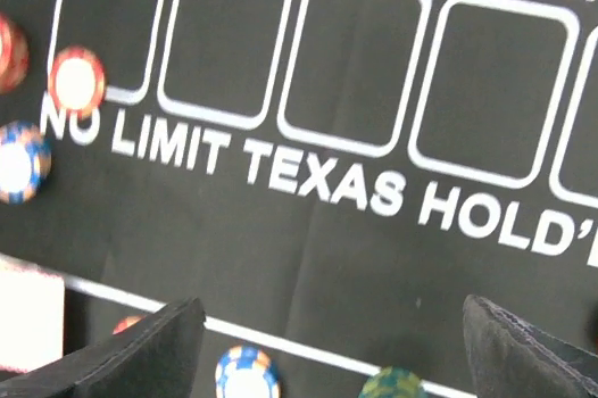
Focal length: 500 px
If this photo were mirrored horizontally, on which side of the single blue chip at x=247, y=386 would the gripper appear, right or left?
left
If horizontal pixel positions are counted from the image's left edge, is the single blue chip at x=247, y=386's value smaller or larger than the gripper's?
smaller
